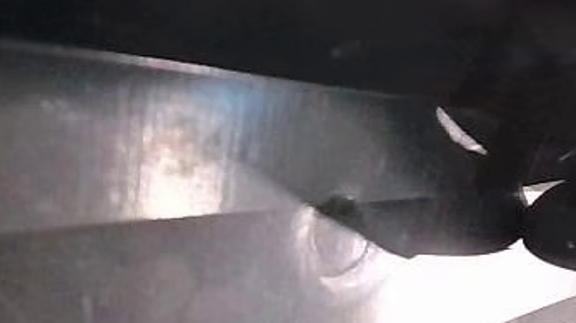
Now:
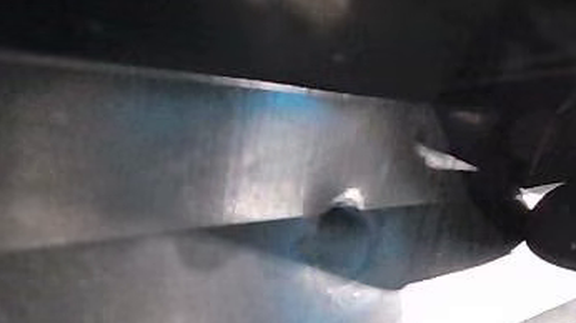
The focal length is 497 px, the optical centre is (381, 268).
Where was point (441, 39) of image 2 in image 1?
on the gripper
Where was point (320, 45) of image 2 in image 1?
on the gripper
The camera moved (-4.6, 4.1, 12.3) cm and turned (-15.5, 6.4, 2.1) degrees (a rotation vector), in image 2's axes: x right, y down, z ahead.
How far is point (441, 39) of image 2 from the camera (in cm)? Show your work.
In image 1: it moves with the camera, so can't triangulate
Depth by eye ≈ 6.9 cm
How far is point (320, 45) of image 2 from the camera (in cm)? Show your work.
In image 1: it moves with the camera, so can't triangulate
Depth by eye ≈ 6.6 cm
